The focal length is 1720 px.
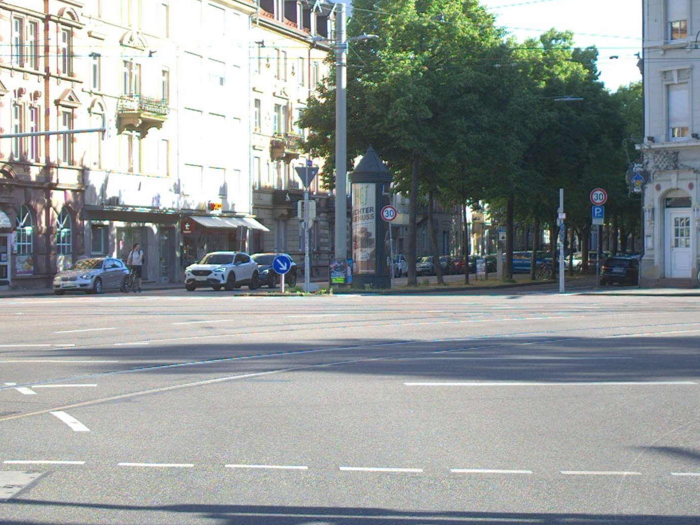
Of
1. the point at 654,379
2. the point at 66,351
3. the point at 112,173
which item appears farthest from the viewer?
the point at 112,173

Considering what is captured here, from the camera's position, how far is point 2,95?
224 ft

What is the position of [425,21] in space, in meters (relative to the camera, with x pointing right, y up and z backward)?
(3.00, 9.52, -68.69)

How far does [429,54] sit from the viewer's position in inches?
2798

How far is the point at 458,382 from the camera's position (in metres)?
17.3

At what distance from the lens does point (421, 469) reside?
11.0 m

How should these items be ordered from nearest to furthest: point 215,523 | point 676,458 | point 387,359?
1. point 215,523
2. point 676,458
3. point 387,359

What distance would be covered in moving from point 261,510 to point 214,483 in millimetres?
839

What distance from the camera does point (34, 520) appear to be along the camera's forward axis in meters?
8.74

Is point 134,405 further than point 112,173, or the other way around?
point 112,173

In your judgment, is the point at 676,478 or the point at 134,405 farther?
the point at 134,405

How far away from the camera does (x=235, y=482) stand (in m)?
10.2

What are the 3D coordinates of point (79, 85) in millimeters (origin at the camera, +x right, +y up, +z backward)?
(-11728, 7609, -74617)

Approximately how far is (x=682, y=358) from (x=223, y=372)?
5.86m

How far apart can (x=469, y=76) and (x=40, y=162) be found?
18.2m

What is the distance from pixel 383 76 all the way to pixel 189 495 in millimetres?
58295

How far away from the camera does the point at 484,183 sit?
79809 millimetres

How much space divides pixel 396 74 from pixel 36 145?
1560 cm

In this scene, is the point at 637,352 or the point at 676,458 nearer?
the point at 676,458

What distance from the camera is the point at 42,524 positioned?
8.60m

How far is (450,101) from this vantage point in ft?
228

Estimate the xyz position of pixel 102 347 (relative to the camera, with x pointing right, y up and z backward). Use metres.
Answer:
(-3.25, -1.10, -22.64)

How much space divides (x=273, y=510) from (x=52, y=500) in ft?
3.91
